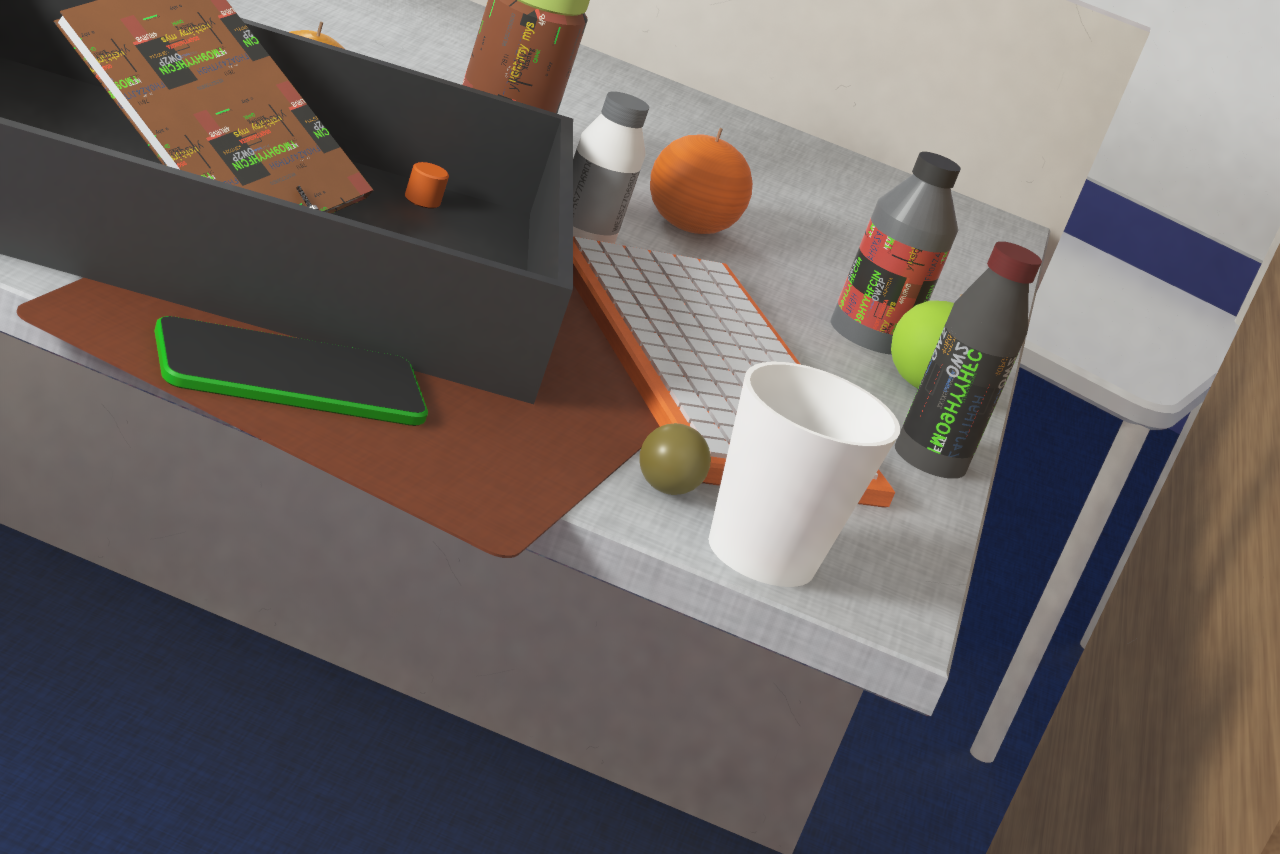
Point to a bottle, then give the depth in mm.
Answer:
(608, 167), 1532 mm

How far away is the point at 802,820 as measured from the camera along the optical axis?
2.22 m

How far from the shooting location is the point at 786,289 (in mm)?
1621

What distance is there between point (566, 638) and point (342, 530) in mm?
242

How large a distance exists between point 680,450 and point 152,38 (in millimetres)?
432

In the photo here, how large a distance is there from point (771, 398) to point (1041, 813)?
2.789 ft

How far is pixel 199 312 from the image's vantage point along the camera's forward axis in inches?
50.58

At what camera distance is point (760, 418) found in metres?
1.18

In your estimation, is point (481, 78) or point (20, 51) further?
point (481, 78)

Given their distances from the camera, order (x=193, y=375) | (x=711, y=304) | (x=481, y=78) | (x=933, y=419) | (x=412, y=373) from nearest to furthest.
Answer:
(x=193, y=375), (x=412, y=373), (x=933, y=419), (x=711, y=304), (x=481, y=78)

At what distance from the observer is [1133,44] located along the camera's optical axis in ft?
6.18

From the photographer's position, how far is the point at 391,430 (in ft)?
4.05

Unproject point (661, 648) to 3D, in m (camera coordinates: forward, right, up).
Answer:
(2.189, 0.021, -0.212)

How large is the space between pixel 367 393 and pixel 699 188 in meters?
0.45

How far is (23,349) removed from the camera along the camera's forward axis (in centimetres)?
223.2

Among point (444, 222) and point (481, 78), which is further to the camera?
point (481, 78)

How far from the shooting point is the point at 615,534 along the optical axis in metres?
1.21

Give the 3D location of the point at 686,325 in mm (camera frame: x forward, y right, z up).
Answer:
(1460, 30, 65)

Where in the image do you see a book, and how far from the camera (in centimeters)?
[211,98], 140.1 centimeters
